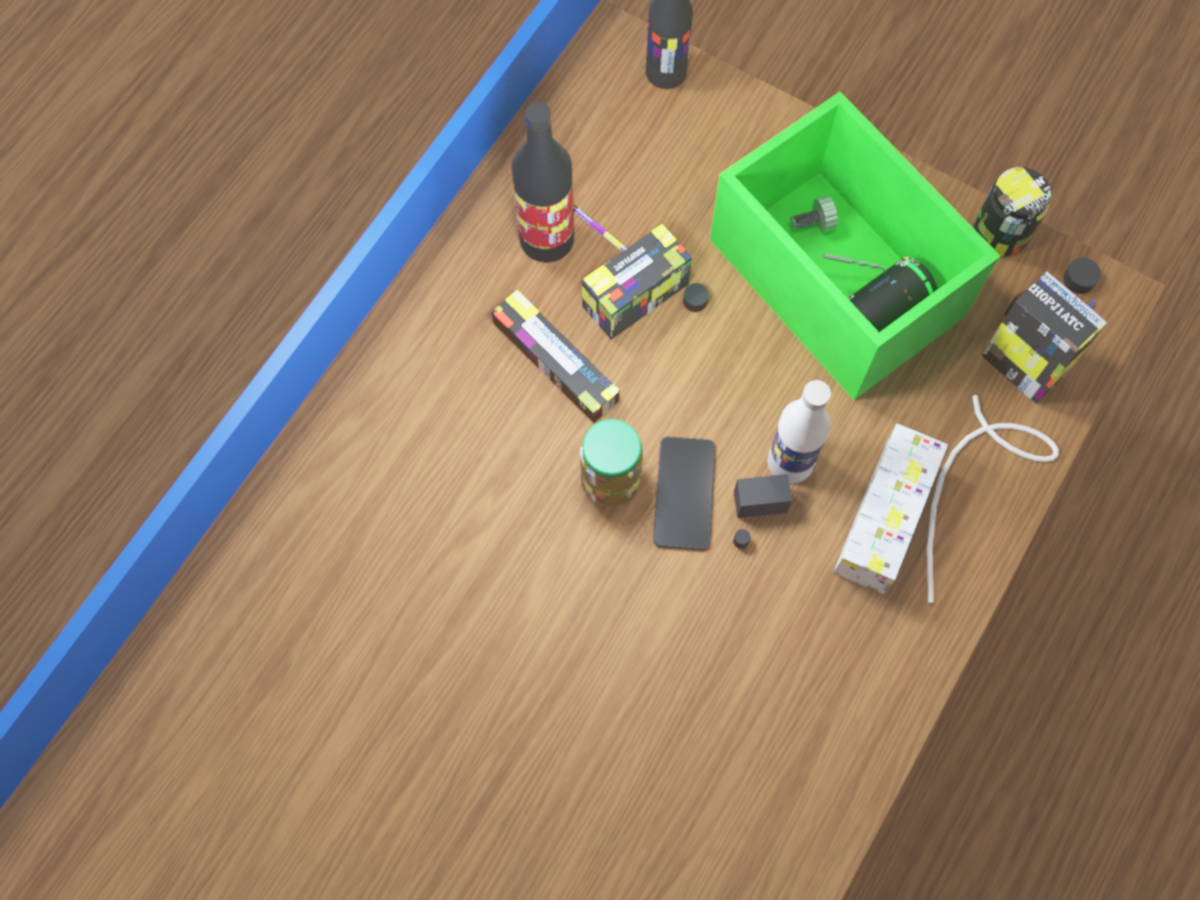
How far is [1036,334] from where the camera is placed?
1712mm

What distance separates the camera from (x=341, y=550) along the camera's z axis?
69.18 inches

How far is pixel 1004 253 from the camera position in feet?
6.20

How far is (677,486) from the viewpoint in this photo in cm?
177.9

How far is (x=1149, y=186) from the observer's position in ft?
8.93

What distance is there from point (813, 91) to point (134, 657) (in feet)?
5.81

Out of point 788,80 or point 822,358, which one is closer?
point 822,358

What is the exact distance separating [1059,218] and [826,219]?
102.0 centimetres

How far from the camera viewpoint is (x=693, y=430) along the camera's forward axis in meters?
1.81

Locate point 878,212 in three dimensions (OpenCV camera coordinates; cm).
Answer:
(37.5, -31.9, 187.2)

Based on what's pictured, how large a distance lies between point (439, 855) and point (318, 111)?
1668 millimetres

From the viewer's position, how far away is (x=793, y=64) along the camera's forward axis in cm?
281.8

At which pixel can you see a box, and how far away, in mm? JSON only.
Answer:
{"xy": [890, 509], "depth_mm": 1702}

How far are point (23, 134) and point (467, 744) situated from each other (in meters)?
1.76

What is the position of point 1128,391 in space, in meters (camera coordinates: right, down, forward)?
(0.977, -0.108, 2.572)

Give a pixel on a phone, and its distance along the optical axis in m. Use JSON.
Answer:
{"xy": [684, 493], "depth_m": 1.775}

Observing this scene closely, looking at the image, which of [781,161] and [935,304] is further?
[781,161]

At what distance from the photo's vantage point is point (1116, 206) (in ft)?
8.88
